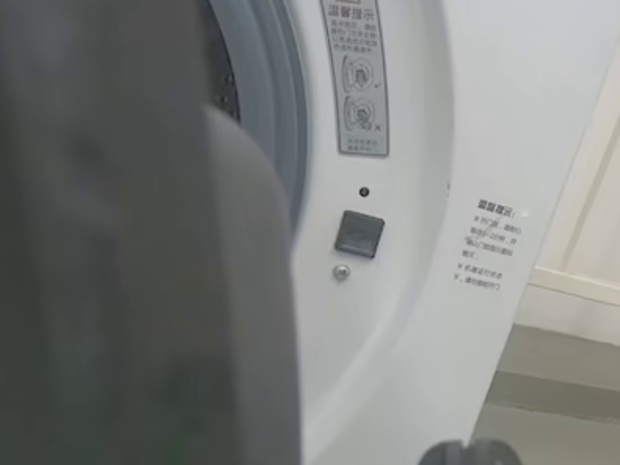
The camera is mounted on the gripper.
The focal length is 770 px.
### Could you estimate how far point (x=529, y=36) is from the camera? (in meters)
0.380 meters

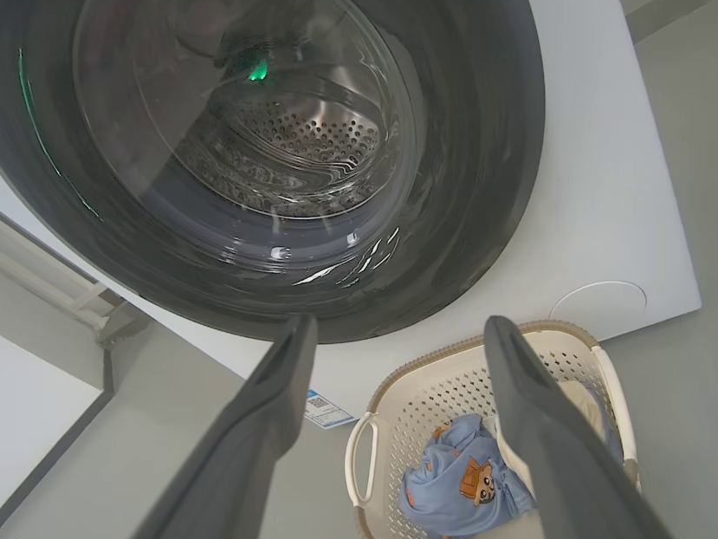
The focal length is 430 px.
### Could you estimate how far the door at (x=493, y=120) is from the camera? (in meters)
0.320 meters

